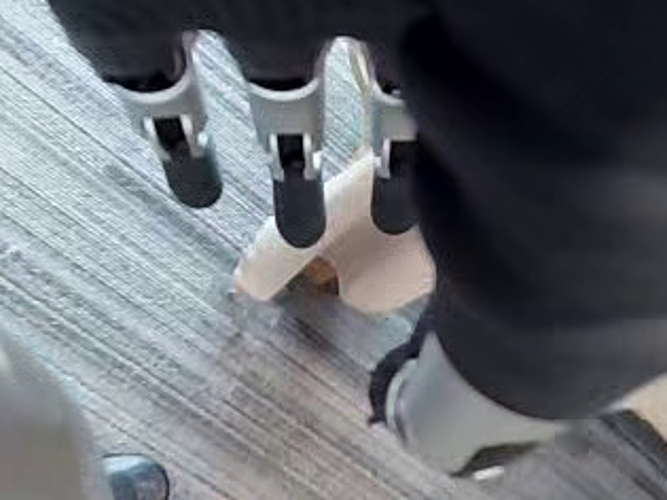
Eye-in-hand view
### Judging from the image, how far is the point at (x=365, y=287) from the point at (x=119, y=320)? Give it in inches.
~8.4 inches

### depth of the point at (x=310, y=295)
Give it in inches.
~24.9 inches

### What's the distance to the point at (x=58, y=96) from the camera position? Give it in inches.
~22.7 inches

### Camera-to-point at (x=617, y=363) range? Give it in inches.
~2.7 inches

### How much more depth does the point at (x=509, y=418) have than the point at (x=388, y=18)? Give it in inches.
~2.1 inches

